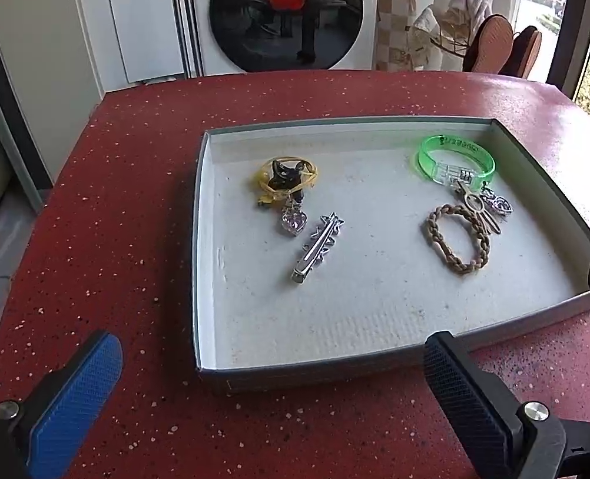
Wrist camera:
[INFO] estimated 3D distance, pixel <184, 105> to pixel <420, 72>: 34.2 cm
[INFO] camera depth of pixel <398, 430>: 17.0 cm
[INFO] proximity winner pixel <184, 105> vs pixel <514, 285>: pixel <514, 285>
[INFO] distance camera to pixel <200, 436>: 16.7 cm
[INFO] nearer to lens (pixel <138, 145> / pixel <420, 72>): pixel <138, 145>
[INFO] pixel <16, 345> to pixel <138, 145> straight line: 23.7 cm
